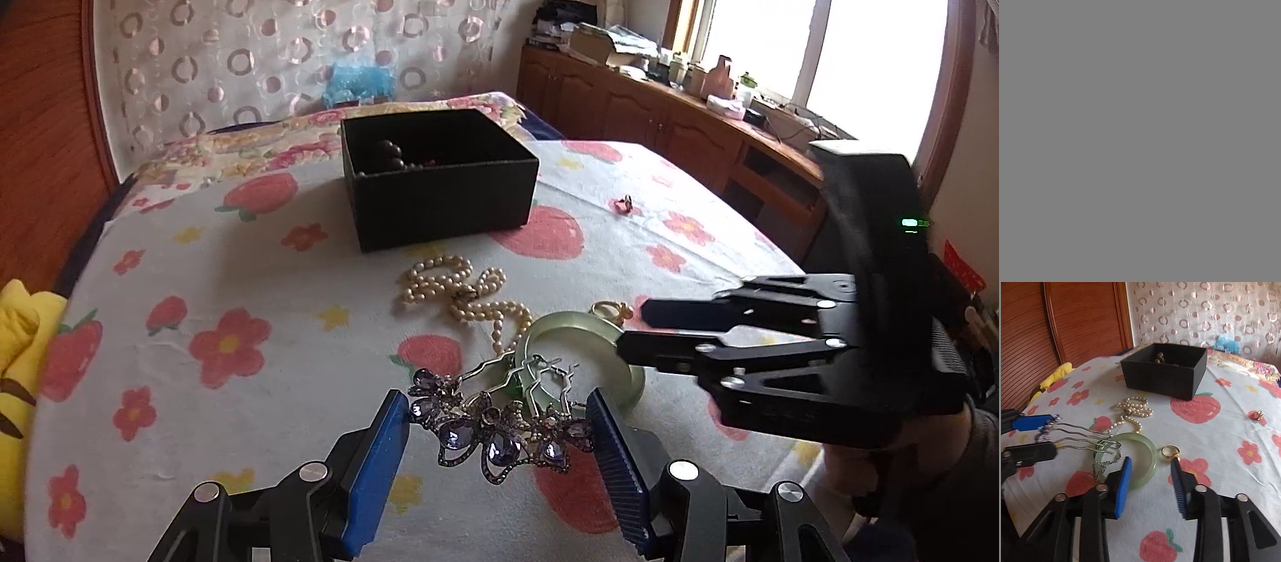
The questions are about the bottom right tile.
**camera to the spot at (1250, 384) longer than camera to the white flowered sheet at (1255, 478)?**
Yes.

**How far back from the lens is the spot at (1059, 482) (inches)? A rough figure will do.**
6 inches.

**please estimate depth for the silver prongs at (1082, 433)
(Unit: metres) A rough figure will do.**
0.19 metres.

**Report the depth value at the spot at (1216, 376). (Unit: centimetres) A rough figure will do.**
26 centimetres.

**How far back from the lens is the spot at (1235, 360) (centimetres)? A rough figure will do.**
96 centimetres.

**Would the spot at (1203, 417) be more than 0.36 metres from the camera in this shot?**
No.

